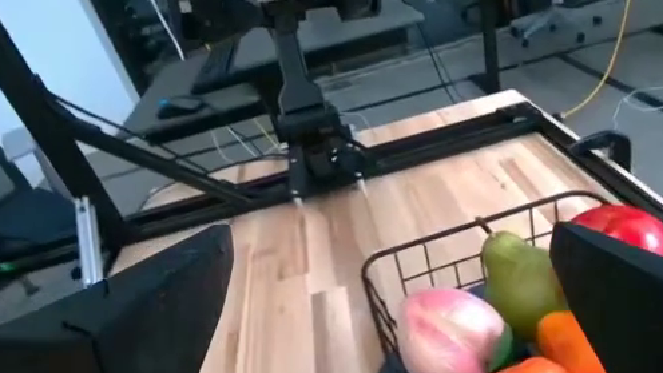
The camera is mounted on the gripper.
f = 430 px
What's the distance from my viewpoint to the point at (336, 103)? (in centimetres) Round it. Don't use digits. -> Three hundred thirty-four centimetres.
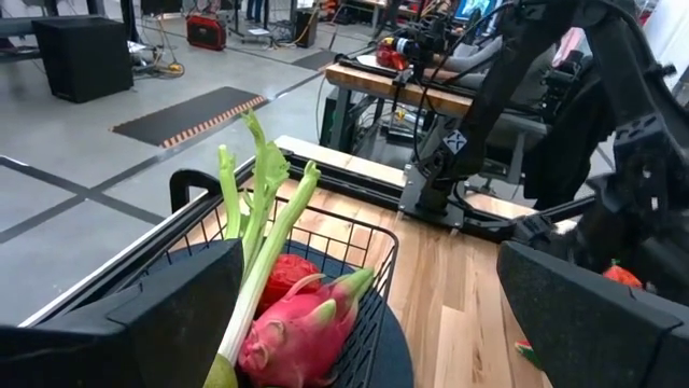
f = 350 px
What's the distance from my viewpoint to the point at (140, 166)? (in centimetres) Round it. Don't use digits. -> Two hundred twenty-nine centimetres.
